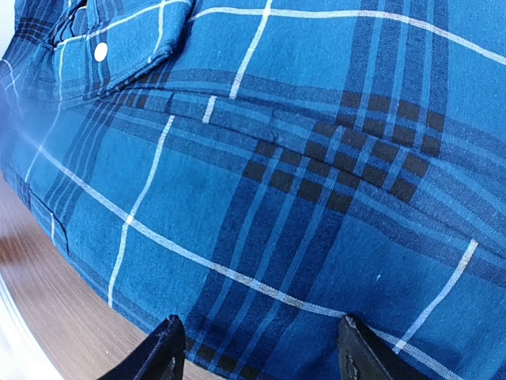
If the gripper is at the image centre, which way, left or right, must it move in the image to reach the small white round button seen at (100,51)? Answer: left
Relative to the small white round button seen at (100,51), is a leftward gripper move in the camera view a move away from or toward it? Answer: toward
